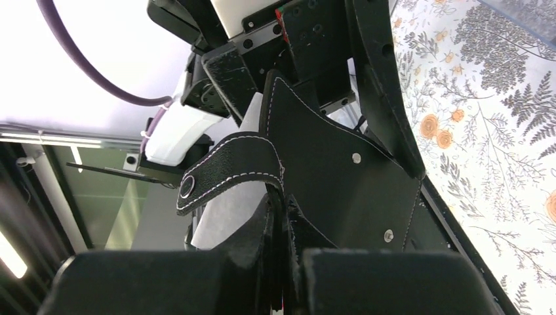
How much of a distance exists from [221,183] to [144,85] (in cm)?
73.9

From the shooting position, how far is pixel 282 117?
6.23 inches

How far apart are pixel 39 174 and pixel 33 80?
2.698 m

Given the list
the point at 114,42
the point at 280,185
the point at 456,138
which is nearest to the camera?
the point at 280,185

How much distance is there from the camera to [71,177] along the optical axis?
296.1 centimetres

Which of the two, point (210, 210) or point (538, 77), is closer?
point (210, 210)

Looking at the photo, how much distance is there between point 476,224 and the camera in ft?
1.176

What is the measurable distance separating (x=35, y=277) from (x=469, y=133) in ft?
13.671

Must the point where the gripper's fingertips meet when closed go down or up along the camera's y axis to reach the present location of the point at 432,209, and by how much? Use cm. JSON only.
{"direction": "down", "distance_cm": 5.7}

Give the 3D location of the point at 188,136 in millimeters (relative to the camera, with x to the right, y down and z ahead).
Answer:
(-126, -34, 387)

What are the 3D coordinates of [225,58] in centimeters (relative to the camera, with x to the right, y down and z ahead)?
(-3.0, -5.6, 15.4)

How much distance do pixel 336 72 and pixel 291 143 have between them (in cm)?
8.2

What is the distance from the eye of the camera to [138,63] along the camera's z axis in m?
0.691

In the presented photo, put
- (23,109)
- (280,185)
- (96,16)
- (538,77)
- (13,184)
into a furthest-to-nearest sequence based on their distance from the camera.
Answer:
(13,184) → (23,109) → (96,16) → (538,77) → (280,185)

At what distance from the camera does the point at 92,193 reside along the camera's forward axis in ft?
10.406

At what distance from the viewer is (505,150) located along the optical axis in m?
0.331

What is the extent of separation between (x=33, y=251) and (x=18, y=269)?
183 mm

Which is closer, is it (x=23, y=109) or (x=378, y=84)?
(x=378, y=84)

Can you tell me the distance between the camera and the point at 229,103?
0.170 metres

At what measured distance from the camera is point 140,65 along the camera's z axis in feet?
2.282

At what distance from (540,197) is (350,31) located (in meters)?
0.281

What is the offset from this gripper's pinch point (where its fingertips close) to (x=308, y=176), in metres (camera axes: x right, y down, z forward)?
(0.017, -0.010, 0.012)

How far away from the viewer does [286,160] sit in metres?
0.157

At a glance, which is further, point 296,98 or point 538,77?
point 538,77

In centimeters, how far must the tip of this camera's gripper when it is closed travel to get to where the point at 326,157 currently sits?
3.8

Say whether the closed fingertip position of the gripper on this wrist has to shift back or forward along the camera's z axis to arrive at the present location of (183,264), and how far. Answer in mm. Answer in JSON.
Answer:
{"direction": "back", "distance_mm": 117}

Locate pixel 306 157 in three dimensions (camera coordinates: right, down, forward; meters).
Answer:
(0.015, -0.002, 0.161)
